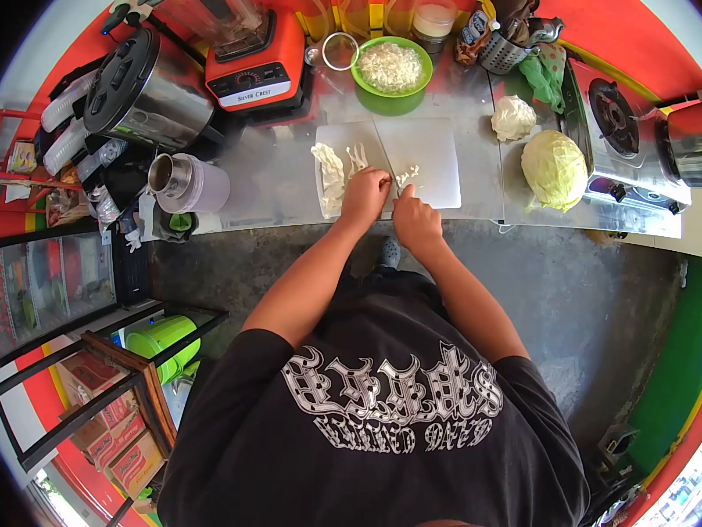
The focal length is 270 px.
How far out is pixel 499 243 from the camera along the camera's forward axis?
127.6cm

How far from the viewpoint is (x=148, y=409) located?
2.470 feet

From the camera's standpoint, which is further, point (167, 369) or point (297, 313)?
point (167, 369)

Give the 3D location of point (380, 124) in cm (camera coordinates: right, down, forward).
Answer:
(6.0, -30.0, 52.3)

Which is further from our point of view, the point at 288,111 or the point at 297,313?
the point at 288,111

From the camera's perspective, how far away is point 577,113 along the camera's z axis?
15.78 inches

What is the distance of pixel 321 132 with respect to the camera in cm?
54.8

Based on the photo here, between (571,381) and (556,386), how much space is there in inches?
5.22

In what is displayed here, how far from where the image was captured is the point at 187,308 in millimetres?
1502

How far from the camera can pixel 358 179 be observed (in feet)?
1.537

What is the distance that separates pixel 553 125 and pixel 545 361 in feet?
4.880

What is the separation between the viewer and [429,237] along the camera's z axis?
438 mm

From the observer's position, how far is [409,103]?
567 mm

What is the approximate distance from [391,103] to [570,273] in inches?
57.94

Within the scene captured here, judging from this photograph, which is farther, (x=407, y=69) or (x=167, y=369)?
(x=167, y=369)

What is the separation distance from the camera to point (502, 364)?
1.040 ft

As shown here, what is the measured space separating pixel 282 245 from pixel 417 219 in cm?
105.4

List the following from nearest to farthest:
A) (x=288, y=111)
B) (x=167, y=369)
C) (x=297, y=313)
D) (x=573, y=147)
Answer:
(x=297, y=313)
(x=573, y=147)
(x=288, y=111)
(x=167, y=369)

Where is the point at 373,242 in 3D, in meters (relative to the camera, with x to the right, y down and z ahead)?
(0.113, -0.107, 1.345)

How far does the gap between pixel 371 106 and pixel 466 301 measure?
1.714 feet

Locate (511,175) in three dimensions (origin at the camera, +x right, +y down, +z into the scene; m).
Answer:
(0.385, -0.216, 0.545)

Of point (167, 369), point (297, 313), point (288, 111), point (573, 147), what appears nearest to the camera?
point (297, 313)

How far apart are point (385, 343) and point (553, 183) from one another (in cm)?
45.8
